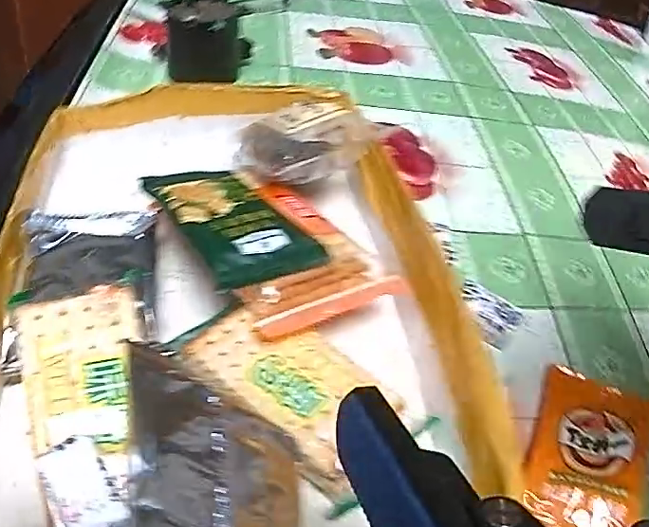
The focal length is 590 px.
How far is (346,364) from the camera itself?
23.7cm

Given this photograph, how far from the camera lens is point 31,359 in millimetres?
189

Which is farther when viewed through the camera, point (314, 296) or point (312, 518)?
point (314, 296)

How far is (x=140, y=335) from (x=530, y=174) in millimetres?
307

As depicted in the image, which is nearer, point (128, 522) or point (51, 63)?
point (128, 522)

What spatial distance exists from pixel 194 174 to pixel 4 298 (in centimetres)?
11.5

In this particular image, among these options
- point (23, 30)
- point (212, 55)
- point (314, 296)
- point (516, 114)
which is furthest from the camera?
point (23, 30)

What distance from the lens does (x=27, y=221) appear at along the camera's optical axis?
0.258 meters

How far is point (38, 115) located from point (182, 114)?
11.5 cm

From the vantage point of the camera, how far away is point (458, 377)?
0.747ft

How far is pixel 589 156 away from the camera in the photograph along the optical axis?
439 millimetres

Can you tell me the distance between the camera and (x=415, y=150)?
1.322ft

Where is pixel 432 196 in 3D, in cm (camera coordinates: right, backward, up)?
(7.0, -36.6, 4.1)

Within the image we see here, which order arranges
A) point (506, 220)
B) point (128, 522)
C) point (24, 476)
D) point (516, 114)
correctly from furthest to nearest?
point (516, 114)
point (506, 220)
point (24, 476)
point (128, 522)

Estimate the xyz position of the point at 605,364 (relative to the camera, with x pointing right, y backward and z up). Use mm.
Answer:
(156, -287, -54)

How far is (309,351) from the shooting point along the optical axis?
239mm

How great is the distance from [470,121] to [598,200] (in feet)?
0.953

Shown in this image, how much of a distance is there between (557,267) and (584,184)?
0.108 metres

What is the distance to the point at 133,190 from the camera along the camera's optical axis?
12.58 inches

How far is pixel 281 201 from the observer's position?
286 millimetres

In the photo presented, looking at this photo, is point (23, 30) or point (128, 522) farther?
point (23, 30)

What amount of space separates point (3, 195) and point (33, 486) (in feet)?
0.611

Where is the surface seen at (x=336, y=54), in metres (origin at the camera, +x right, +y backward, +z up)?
(0.017, -0.501, 0.184)
